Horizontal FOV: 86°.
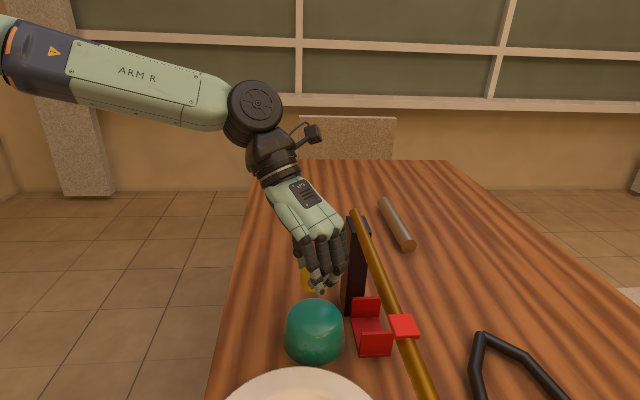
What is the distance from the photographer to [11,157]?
2704 mm

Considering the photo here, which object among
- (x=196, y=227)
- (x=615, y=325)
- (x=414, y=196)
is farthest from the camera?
(x=196, y=227)

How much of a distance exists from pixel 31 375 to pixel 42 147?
6.647 ft

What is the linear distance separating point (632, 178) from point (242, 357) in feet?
13.899

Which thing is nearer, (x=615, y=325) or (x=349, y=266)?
(x=349, y=266)

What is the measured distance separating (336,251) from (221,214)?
7.535ft

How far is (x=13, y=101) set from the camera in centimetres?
253.4

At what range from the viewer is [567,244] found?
240.1cm

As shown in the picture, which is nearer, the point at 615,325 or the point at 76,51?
the point at 76,51

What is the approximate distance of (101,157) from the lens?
2583 mm

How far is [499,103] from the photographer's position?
265.3 centimetres

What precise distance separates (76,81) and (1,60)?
0.067m

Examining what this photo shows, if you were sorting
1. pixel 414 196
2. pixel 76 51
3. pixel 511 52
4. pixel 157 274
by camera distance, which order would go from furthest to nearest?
pixel 511 52
pixel 157 274
pixel 414 196
pixel 76 51

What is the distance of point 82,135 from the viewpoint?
249.2cm

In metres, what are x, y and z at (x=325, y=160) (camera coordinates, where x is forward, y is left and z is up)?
(1.497, -0.024, 0.172)

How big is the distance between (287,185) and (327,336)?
0.265 meters

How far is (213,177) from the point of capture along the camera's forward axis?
2933 millimetres

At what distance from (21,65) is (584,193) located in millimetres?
4043

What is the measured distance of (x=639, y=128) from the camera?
3.115 metres

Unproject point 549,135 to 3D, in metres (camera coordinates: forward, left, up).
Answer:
(3.061, -2.046, 0.575)

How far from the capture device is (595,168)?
10.672ft

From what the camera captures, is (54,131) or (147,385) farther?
(54,131)

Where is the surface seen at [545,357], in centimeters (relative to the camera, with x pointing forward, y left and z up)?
(59.3, -39.0, -27.2)
